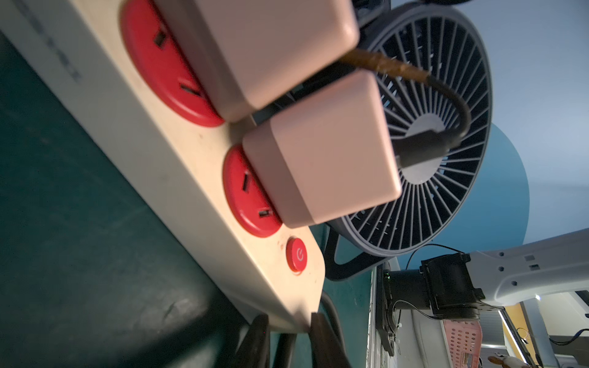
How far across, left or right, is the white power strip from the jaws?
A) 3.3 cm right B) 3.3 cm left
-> B)
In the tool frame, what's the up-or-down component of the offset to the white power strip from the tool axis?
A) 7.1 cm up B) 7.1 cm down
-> A)
